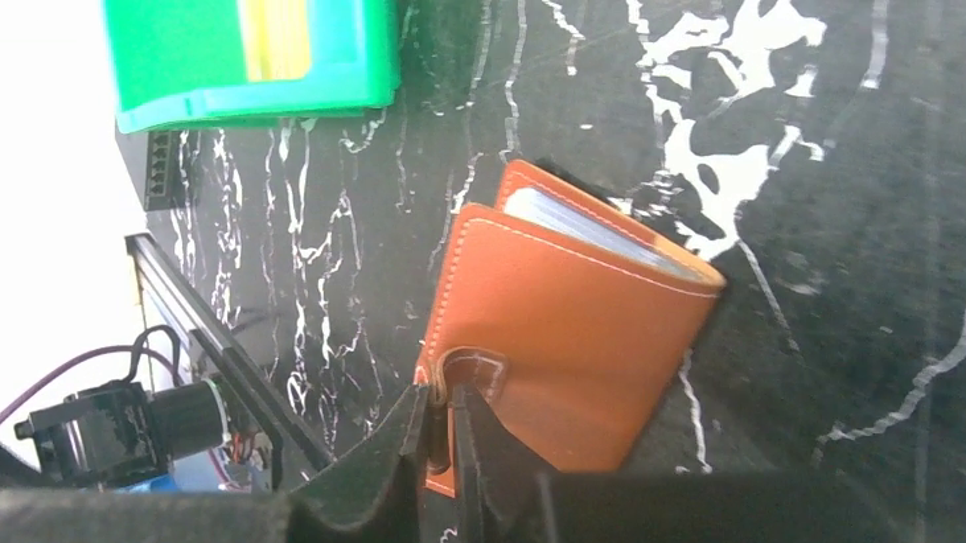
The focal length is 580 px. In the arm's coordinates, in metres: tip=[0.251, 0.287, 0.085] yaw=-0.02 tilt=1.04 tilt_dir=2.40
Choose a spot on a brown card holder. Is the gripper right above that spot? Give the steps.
Brown card holder: at (575, 344)
Spot straight below the gripper: (478, 372)
Error right in the image ≈ 0.017 m
Error up in the image ≈ 0.008 m
Image right, in the arm's axes = (cos(yaw), sin(yaw)) = (cos(-0.02), sin(-0.02)) = (1.000, -0.020)
Image up, in the arm's axes = (-sin(yaw), cos(yaw)) = (0.020, 1.000)
Move = error right × image right + error up × image up = 0.017 × (1.000, -0.020) + 0.008 × (0.020, 1.000) = (0.017, 0.008) m
Target = tip + move = (0.251, 0.287) + (0.017, 0.008) = (0.268, 0.295) m
Distance to move = √(0.017² + 0.008²) = 0.019 m
Lined up (within 0.02 m)? 0.019 < 0.02, so yes
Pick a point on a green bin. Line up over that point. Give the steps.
Green bin: at (177, 60)
Spot straight below the gripper: (478, 372)
Error right in the image ≈ -0.242 m
Error up in the image ≈ 0.113 m
Image right, in the arm's axes = (cos(yaw), sin(yaw)) = (cos(-0.02), sin(-0.02)) = (1.000, -0.020)
Image up, in the arm's axes = (-sin(yaw), cos(yaw)) = (0.020, 1.000)
Move = error right × image right + error up × image up = -0.242 × (1.000, -0.020) + 0.113 × (0.020, 1.000) = (-0.240, 0.118) m
Target = tip + move = (0.251, 0.287) + (-0.240, 0.118) = (0.011, 0.405) m
Distance to move = √((-0.240)² + 0.118²) = 0.267 m
Already lined up (within 0.02 m)? 0.267 ≥ 0.02, so no
